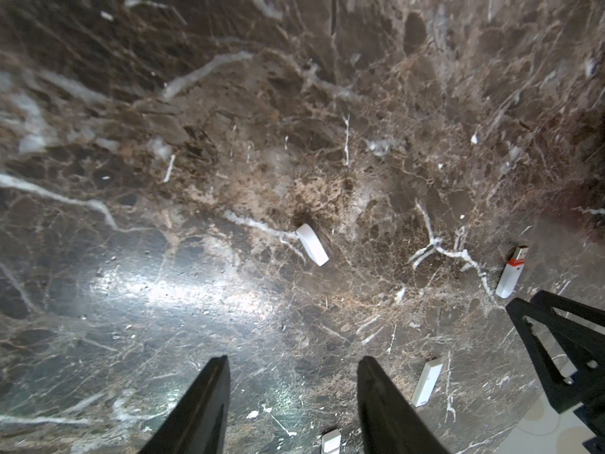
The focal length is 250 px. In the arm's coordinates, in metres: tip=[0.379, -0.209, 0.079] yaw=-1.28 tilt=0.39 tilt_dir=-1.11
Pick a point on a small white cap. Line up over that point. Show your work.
Small white cap: pixel (307, 237)
Spot straight below the gripper: (248, 274)
Offset right in the image ≈ 0.031 m
Offset up in the image ≈ 0.024 m
Image right, in the arm's axes = (cos(yaw), sin(yaw)) = (cos(-1.28), sin(-1.28)) = (0.287, -0.958)
Image up, in the arm's axes = (-sin(yaw), cos(yaw)) = (0.958, 0.287)
Move = offset right × image right + offset up × image up = 0.031 × (0.287, -0.958) + 0.024 × (0.958, 0.287) = (0.032, -0.023) m
Target = tip + move = (0.379, -0.209) + (0.032, -0.023) = (0.411, -0.232) m
Distance to move = √(0.032² + (-0.023)²) = 0.039 m
Lined up already (within 0.02 m)? 0.039 ≥ 0.02, so no
